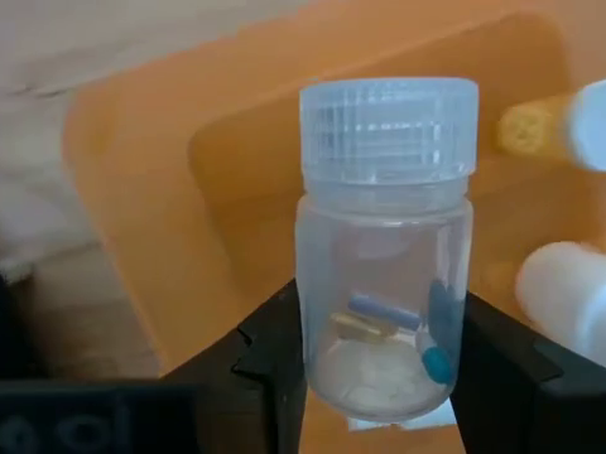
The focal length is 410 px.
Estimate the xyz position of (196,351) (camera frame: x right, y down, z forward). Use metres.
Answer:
(-0.049, 0.058, 0.195)

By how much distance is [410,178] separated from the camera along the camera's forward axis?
0.070 meters

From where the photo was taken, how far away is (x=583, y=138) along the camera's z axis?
0.355 feet

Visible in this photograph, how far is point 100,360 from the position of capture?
0.199 metres

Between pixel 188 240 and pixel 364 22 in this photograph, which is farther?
pixel 188 240

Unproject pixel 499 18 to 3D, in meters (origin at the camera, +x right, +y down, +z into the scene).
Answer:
(0.080, -0.085, 0.159)

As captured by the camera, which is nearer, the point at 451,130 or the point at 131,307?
the point at 451,130

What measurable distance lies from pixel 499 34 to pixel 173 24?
0.132m

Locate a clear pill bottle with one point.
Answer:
(385, 252)

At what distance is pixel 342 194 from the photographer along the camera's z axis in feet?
0.240

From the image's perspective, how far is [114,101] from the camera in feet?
0.573

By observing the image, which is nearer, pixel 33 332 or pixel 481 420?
pixel 481 420

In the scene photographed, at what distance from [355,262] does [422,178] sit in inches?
0.76

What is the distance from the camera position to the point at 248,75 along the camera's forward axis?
170 millimetres

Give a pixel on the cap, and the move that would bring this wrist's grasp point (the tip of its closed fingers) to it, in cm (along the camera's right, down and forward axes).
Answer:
(390, 120), offset (-0.6, -3.8, -4.0)

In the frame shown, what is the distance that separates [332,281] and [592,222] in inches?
6.28

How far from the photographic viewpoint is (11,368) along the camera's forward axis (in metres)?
0.178

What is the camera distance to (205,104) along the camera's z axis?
17.3 cm

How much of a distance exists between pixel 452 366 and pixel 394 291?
0.022m
